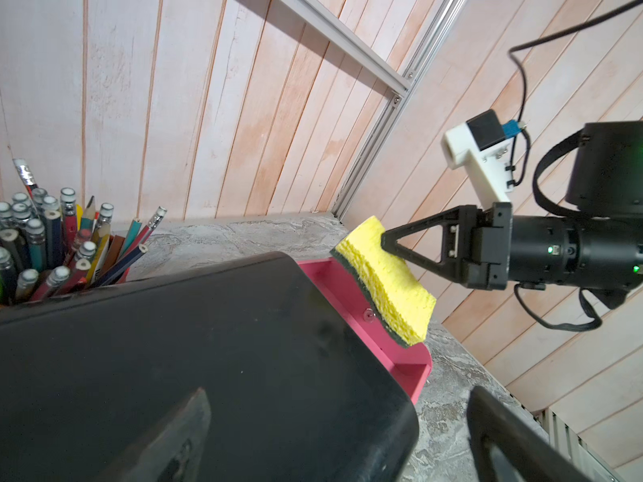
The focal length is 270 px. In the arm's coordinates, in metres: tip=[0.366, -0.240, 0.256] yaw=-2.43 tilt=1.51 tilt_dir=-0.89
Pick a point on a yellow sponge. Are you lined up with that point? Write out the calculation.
Yellow sponge: at (392, 287)
Spot straight below the gripper: (278, 473)
Error right in the picture ≈ 0.072 m
Error up in the picture ≈ 0.134 m
Picture right, in the arm's axes = (cos(yaw), sin(yaw)) = (cos(-2.43), sin(-2.43)) = (-0.757, -0.653)
Picture up, in the arm's axes = (-sin(yaw), cos(yaw)) = (0.653, -0.757)
Move = error right × picture right + error up × picture up = 0.072 × (-0.757, -0.653) + 0.134 × (0.653, -0.757) = (0.033, -0.148) m
Target = tip + move = (0.366, -0.240) + (0.033, -0.148) = (0.399, -0.388) m
Distance to move = √(0.033² + (-0.148)²) = 0.152 m
Lined up (within 0.02 m)? 0.152 ≥ 0.02, so no
